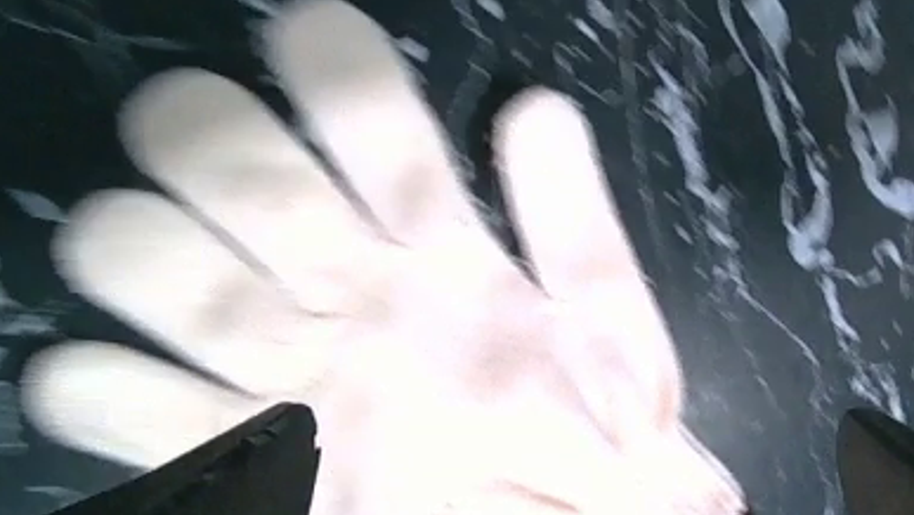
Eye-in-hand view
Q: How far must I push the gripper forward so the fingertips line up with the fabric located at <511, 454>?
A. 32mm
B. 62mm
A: B
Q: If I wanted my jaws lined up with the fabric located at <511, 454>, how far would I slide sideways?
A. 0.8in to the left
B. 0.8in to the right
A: A
